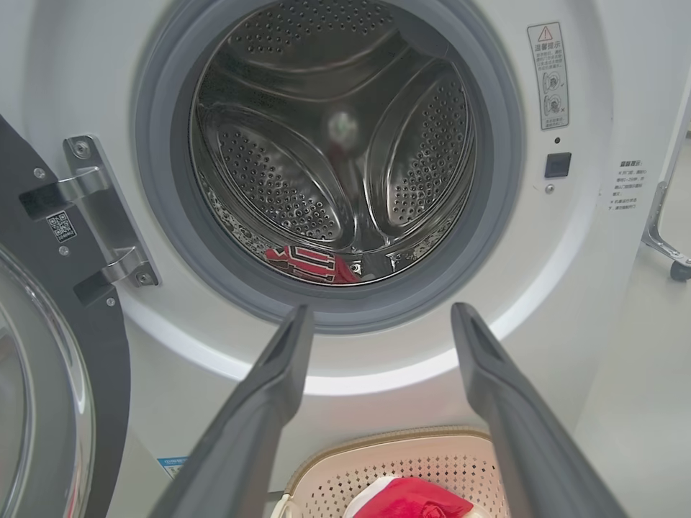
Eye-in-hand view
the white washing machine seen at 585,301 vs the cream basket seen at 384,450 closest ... The white washing machine.
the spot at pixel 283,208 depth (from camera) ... 0.42 m.
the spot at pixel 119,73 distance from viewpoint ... 0.28 m.
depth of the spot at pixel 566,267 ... 0.33 m.
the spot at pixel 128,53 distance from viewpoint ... 0.28 m.
